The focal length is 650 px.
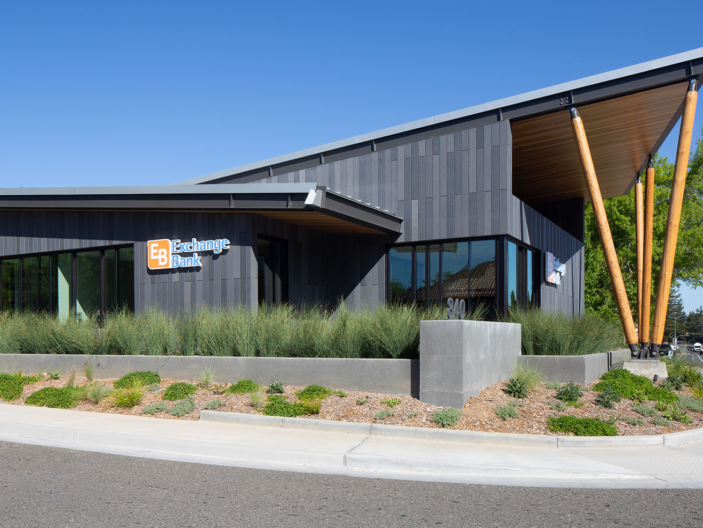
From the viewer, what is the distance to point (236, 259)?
53.7 feet

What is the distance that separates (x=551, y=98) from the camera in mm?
16765

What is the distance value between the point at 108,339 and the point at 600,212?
1194 centimetres

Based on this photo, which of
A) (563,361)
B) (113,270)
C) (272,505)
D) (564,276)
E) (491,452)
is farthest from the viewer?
(564,276)

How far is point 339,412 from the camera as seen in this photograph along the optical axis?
10098 millimetres

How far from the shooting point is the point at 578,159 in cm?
2121

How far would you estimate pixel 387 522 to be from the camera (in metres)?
5.39

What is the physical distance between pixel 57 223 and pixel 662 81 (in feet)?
56.5

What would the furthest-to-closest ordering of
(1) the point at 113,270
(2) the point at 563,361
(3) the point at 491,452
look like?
(1) the point at 113,270 → (2) the point at 563,361 → (3) the point at 491,452

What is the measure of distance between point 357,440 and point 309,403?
1.70m

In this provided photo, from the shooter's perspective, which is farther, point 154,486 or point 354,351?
point 354,351

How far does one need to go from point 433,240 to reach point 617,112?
20.1ft

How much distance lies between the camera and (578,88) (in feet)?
53.7

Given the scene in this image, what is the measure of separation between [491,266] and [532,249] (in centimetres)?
373

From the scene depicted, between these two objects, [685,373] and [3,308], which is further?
[3,308]

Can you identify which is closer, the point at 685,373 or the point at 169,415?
the point at 169,415

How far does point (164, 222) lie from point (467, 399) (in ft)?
34.5

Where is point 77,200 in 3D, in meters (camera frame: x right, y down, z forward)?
(-7.61, -1.75, 17.76)

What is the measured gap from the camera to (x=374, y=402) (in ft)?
34.1

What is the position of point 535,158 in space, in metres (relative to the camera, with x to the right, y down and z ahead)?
(5.91, -3.39, 20.87)

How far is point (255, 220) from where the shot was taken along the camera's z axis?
645 inches

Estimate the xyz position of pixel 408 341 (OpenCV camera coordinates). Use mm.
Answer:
(1001, 1361, 11397)

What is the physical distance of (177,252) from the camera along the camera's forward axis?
17.2 metres
